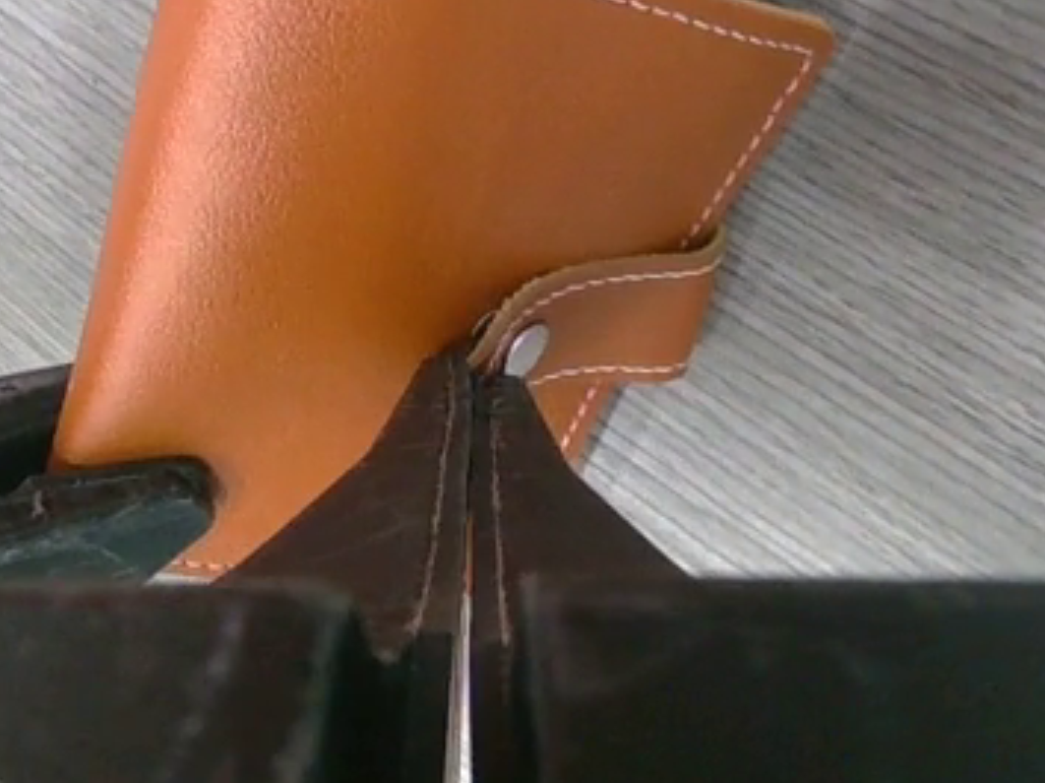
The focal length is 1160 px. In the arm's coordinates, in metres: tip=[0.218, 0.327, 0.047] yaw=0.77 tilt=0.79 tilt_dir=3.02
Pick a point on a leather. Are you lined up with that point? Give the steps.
Leather: pixel (426, 116)
Spot straight below the gripper: (597, 320)
Error right in the picture ≈ 0.006 m (as if seen from straight overhead; perspective puts the point's pixel left of the landing spot)
Error up in the picture ≈ 0.040 m
Picture right, in the arm's axes = (cos(yaw), sin(yaw)) = (cos(0.77), sin(0.77)) = (0.718, 0.696)
Picture up, in the arm's axes = (-sin(yaw), cos(yaw)) = (-0.696, 0.718)
Move = error right · picture right + error up · picture up = 0.006 · (0.718, 0.696) + 0.040 · (-0.696, 0.718) = (-0.024, 0.033) m
Target = tip + move = (0.218, 0.327) + (-0.024, 0.033) = (0.194, 0.360) m
Length of the move = √((-0.024)² + 0.033²) = 0.041 m
Lined up (within 0.02 m)? 0.041 ≥ 0.02, so no
